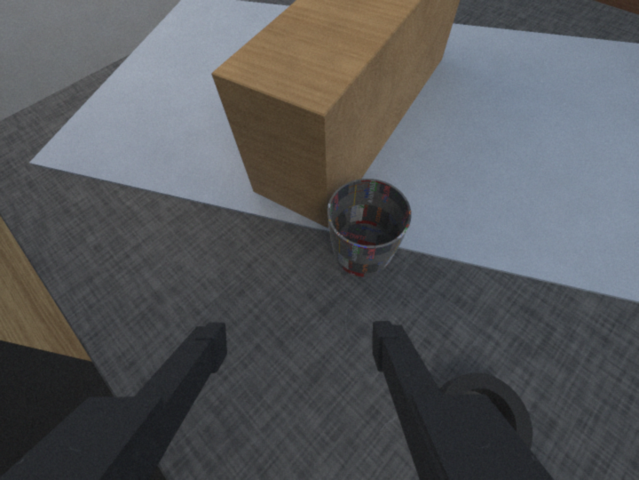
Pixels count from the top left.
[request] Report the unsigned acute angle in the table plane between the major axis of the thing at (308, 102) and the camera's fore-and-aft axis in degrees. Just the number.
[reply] 35
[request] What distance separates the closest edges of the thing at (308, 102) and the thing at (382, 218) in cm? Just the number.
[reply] 0.7
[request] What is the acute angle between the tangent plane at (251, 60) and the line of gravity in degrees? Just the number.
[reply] 90
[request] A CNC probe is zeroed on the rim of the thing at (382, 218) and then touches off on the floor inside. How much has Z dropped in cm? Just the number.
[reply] 5.0
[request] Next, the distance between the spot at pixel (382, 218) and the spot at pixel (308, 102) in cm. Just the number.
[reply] 10.8
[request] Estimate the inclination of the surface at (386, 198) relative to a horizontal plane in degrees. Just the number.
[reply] 87
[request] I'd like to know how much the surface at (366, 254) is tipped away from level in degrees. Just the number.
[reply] 87
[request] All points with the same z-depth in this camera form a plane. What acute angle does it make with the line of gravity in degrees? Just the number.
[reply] 61
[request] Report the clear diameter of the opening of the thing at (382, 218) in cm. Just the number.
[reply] 5.0
